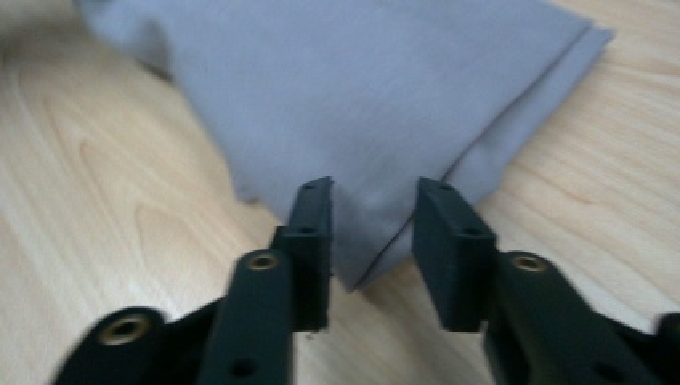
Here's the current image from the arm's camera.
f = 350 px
The surface at (190, 246) or the surface at (629, 16), farther from camera?
the surface at (629, 16)

From the camera, how far is the surface at (170, 63), in centimeters? Say it as you would aloud.
nineteen centimetres

Could you estimate how far the surface at (117, 170) is from the camera, in centimeters? Say it as you would aloud.
seventeen centimetres

Relative to the camera, is the surface at (587, 254) nearer than the surface at (599, 34)? Return a boolean.
true

Estimate the true distance between the surface at (117, 170) and the surface at (170, 63). Report lengths in centimeters. Say it as you would aloud.
six centimetres

Estimate the camera's range to the surface at (356, 210). Report lengths in centimeters. Say it as you would aloud.
twelve centimetres

how far away is the surface at (587, 254) from the surface at (190, 246)
Report lengths in centimeters. Say it as you would aloud.
sixteen centimetres

